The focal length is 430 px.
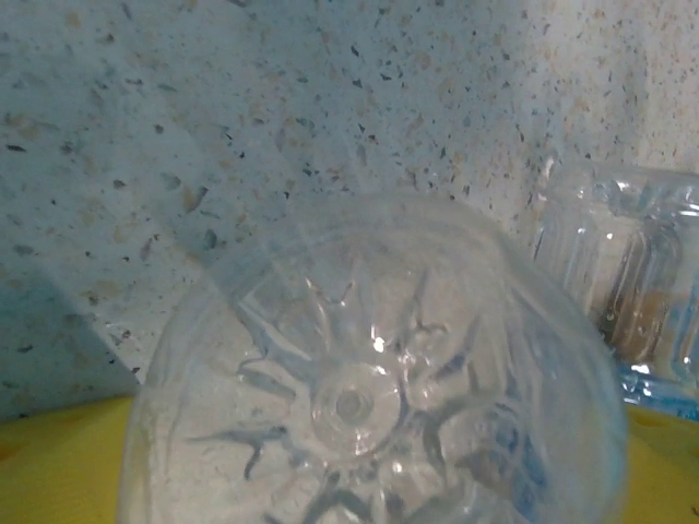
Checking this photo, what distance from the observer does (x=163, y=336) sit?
3.56 inches

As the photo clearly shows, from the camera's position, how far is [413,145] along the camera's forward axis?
0.384 feet

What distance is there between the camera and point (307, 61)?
0.093 metres

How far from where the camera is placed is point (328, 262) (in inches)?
4.10

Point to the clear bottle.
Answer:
(354, 405)

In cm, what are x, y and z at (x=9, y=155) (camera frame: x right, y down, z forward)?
(-5.5, -1.7, 6.8)

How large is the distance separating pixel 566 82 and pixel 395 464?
0.140m

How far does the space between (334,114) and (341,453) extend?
0.083 metres

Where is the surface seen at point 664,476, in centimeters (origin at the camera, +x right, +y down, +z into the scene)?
(4.9, 3.3, 6.5)

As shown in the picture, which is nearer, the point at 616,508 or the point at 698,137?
the point at 616,508

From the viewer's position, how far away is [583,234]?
0.186 metres

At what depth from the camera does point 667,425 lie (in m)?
0.075

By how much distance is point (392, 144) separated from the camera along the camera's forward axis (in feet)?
0.370

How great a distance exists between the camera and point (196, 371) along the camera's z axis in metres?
0.092

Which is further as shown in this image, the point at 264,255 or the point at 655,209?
the point at 655,209

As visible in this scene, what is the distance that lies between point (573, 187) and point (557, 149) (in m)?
0.022

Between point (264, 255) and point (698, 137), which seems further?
point (698, 137)

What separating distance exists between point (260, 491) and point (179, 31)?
0.326ft
